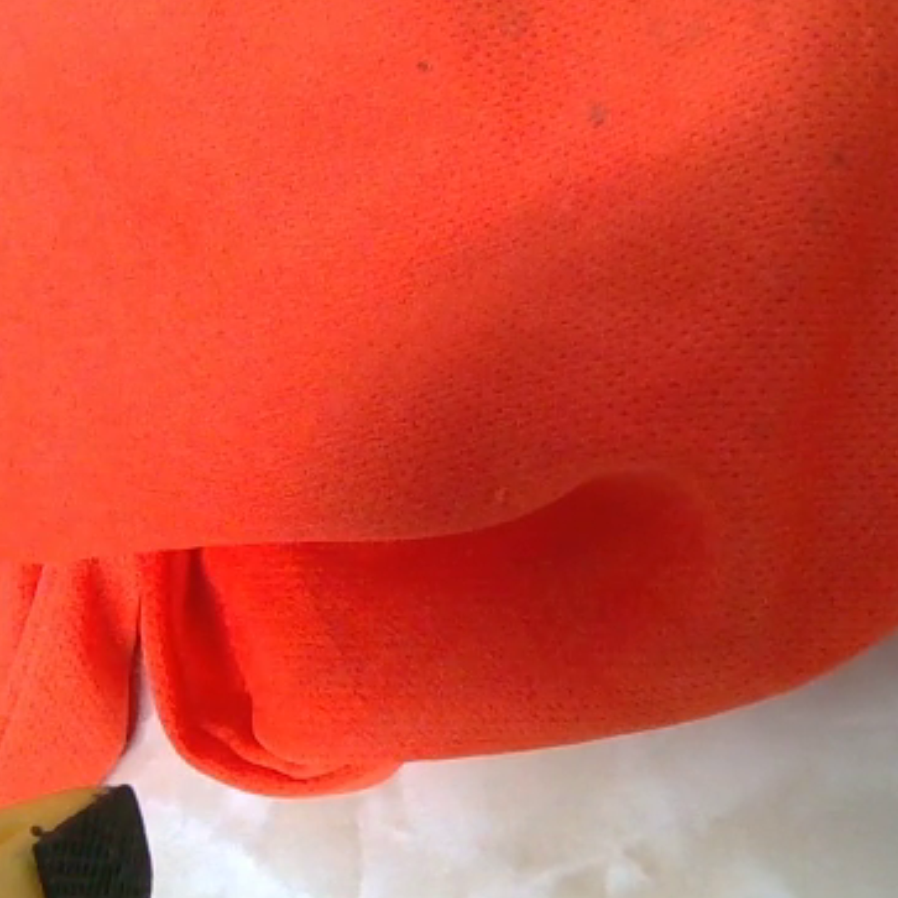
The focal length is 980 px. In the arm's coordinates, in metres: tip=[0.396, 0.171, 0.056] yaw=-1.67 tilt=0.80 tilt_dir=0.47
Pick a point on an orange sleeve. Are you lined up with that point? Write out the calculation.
Orange sleeve: at (505, 236)
Spot straight below the gripper: (714, 786)
Offset right in the picture: about -0.004 m
Offset up in the picture: about 0.061 m
Picture right, in the arm's axes = (cos(yaw), sin(yaw)) = (cos(-1.67), sin(-1.67)) = (-0.099, -0.995)
Picture up, in the arm's axes = (-sin(yaw), cos(yaw)) = (0.995, -0.099)
Move = offset right * picture right + offset up * picture up = -0.004 * (-0.099, -0.995) + 0.061 * (0.995, -0.099) = (0.061, -0.002) m
Goal = tip + move = (0.396, 0.171) + (0.061, -0.002) = (0.457, 0.169) m
Distance to move = sqrt(0.061^2 + (-0.002)^2) = 0.061 m
Lined up (within 0.02 m)? 0.061 >= 0.02, so no
